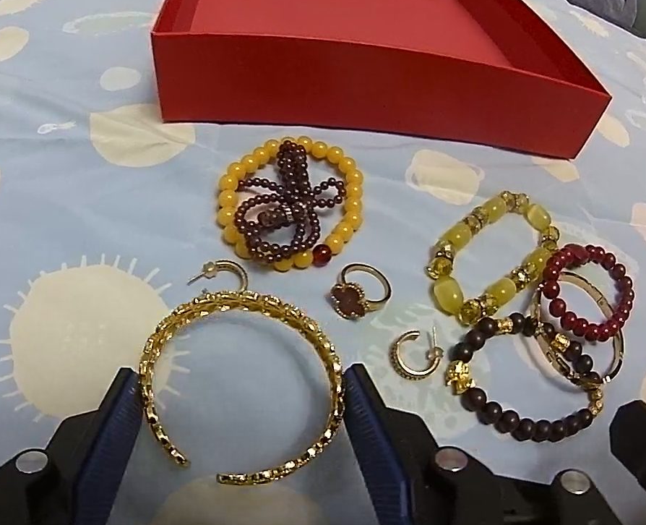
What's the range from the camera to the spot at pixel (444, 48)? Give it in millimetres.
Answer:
288 mm
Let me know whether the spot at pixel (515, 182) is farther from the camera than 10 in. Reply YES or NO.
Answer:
NO
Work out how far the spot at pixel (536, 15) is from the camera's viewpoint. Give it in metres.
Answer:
0.253 m
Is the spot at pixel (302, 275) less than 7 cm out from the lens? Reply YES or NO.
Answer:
NO
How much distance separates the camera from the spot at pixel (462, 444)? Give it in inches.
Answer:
5.4 in
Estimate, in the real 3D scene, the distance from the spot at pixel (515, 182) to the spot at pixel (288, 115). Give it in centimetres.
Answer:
12.1 cm
